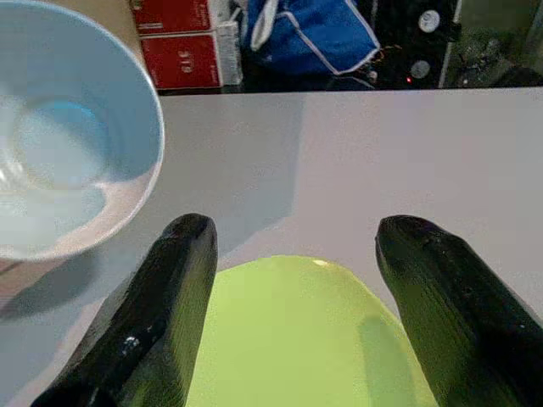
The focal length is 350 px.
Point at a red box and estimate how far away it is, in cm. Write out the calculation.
Location: (155, 16)
Edges: (135, 17), (227, 17)
Apparent size = 227 - 135 = 92 px
Actual size ~ 17.1 cm
Depth = focal length * actual size / apparent size = 350 * 17.1 / 92 = 65.1 cm
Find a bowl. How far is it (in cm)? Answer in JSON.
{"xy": [81, 123], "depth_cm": 25.2}
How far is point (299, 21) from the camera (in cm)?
66.6
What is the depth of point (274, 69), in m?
0.714
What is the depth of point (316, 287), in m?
0.236
